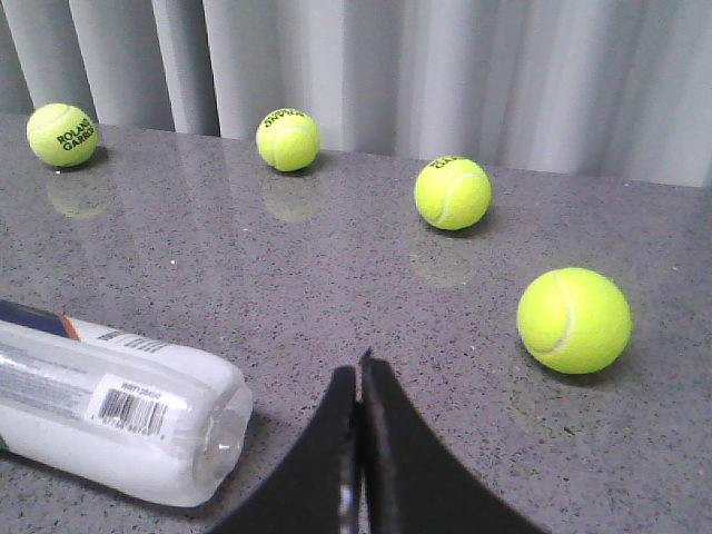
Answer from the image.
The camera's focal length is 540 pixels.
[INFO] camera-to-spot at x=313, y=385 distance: 13 inches
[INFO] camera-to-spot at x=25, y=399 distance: 10 inches
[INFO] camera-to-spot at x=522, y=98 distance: 23 inches
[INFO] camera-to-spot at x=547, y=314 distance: 13 inches
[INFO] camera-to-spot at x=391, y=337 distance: 15 inches
